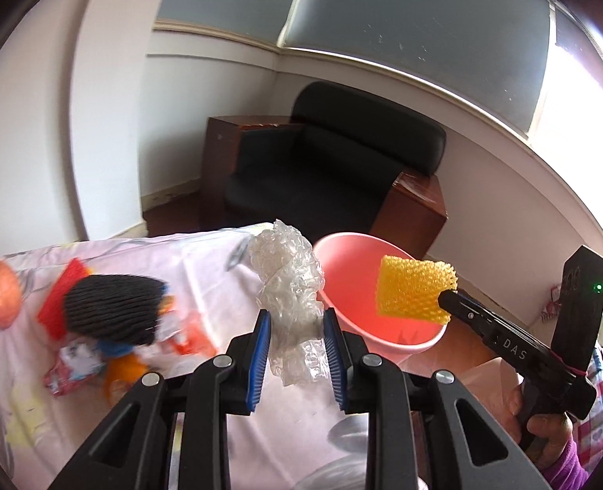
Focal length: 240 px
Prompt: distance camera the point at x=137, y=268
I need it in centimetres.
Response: Approx. 25.8 cm.

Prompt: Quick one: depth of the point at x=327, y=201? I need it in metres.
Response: Approx. 0.866 m.

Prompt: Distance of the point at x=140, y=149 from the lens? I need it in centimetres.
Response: Approx. 91.7 cm.

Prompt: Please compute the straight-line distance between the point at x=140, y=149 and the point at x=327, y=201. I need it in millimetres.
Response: Approx. 930 mm.

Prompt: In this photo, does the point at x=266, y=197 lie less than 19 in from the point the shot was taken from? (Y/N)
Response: N.

